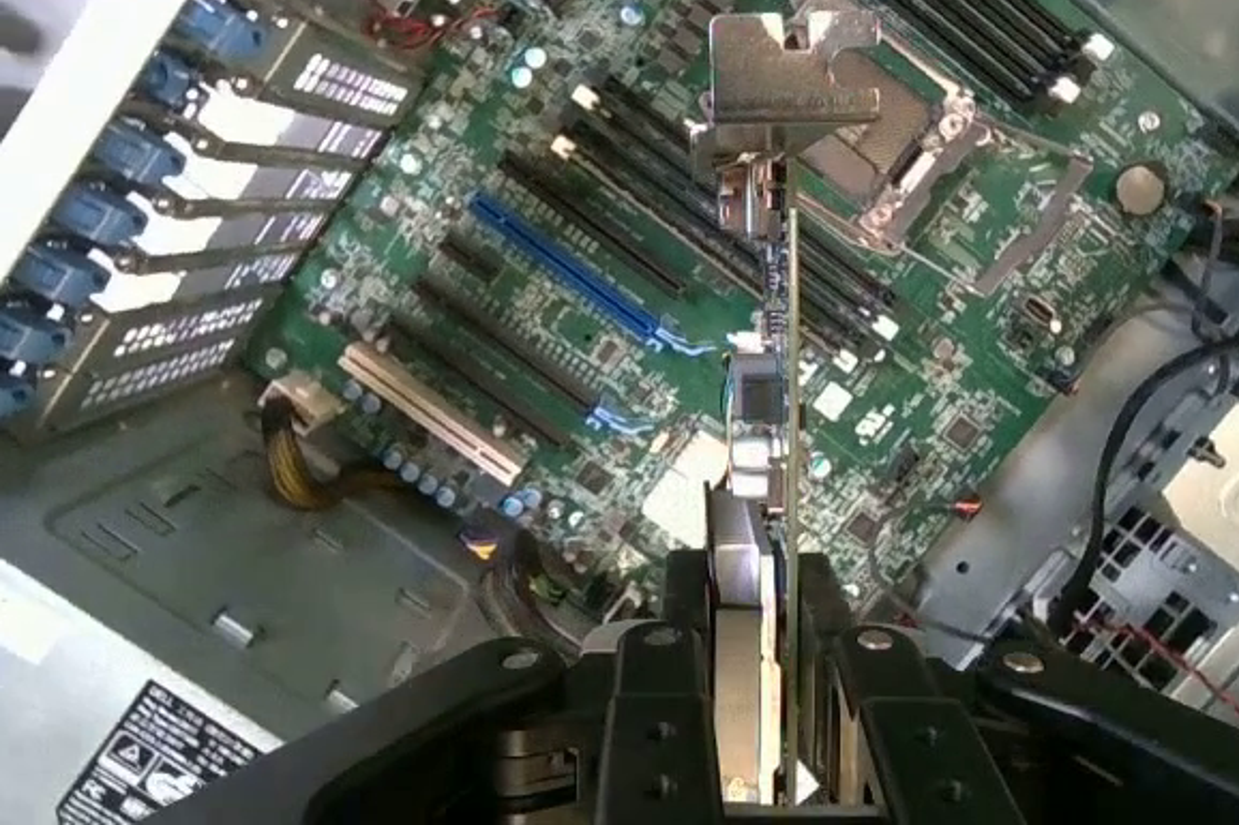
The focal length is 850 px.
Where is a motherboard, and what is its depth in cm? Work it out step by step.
Pixel: (521, 309)
Edges: (461, 18), (999, 460)
Apparent size = sqrt((999 - 461)**2 + (460 - 18)**2) = 696 px
Real size ~ 28.5 cm
Depth = focal length * real size / apparent size = 850 * 28.5 / 696 = 34.8 cm
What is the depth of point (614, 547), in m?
0.362
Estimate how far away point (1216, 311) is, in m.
0.361
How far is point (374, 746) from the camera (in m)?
0.082
